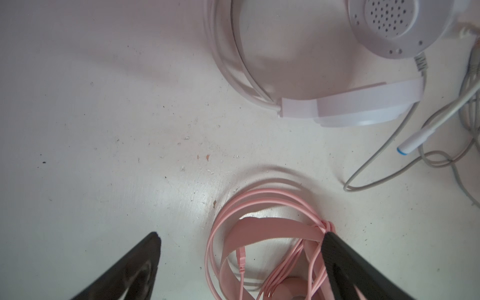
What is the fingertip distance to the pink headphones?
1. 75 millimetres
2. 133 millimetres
2. 133 millimetres
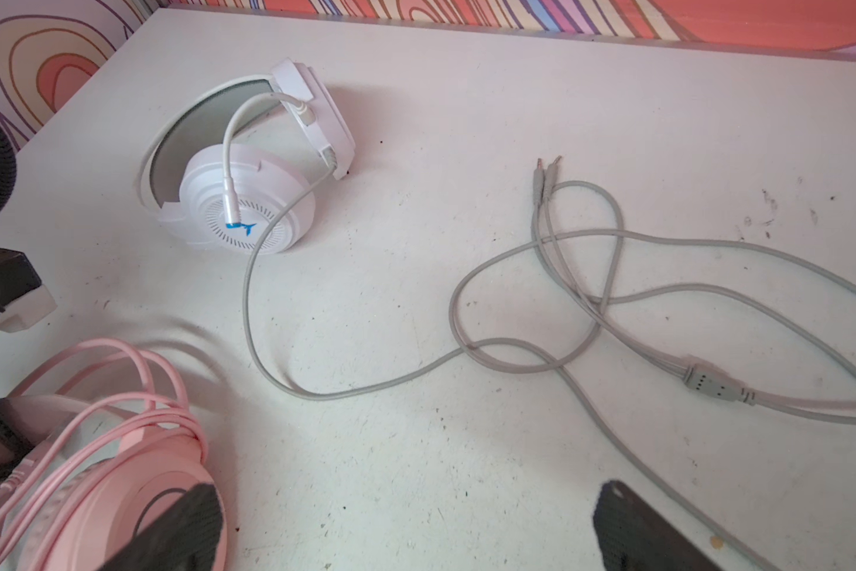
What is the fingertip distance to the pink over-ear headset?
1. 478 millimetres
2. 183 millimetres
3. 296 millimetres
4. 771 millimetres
2. 183 millimetres
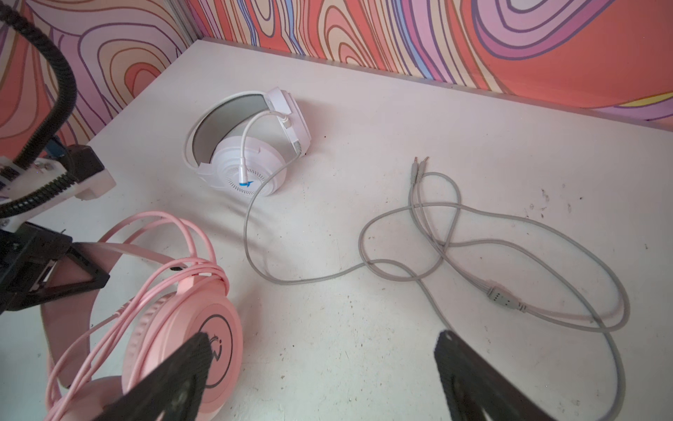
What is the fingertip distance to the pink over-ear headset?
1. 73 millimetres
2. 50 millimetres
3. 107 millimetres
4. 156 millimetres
4. 156 millimetres
